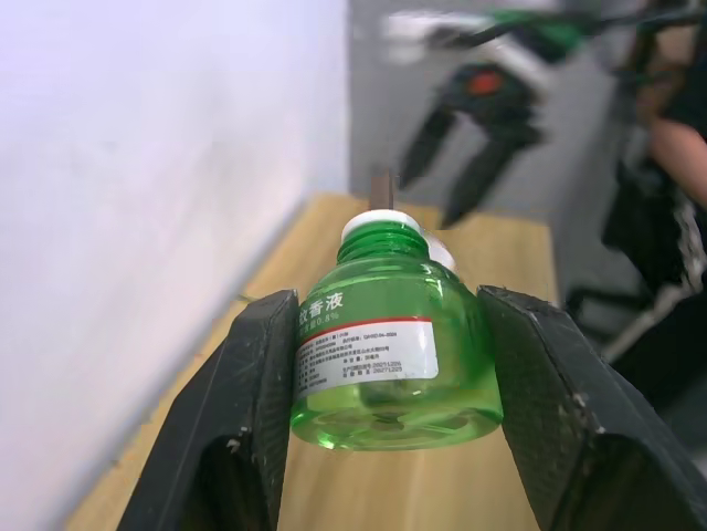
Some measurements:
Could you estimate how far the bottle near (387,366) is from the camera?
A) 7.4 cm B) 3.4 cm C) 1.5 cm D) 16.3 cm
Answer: A)
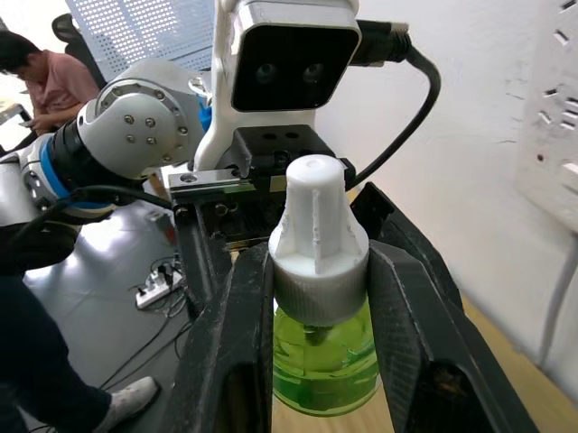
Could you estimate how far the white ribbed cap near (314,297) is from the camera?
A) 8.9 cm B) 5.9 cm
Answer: A)
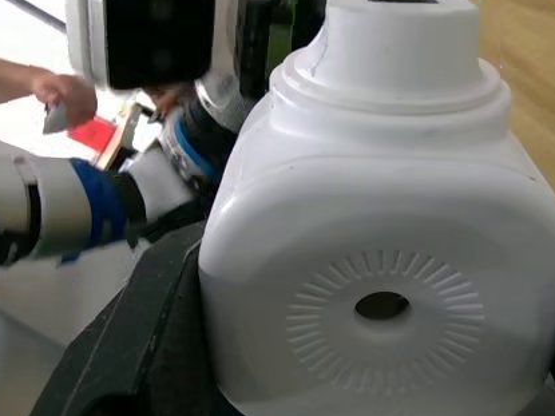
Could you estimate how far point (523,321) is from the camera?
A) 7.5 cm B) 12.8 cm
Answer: A)
